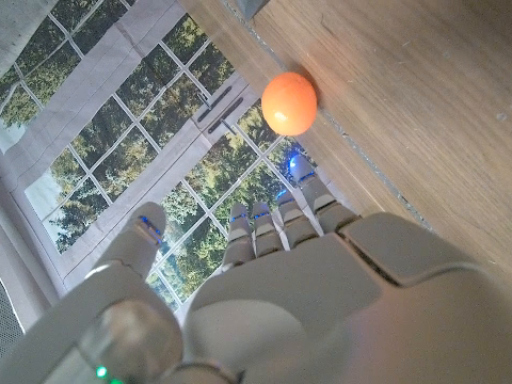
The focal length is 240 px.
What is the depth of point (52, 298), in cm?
65.9
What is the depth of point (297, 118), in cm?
30.5
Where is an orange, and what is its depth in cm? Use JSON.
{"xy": [288, 102], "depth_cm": 29.7}
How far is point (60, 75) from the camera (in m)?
0.74
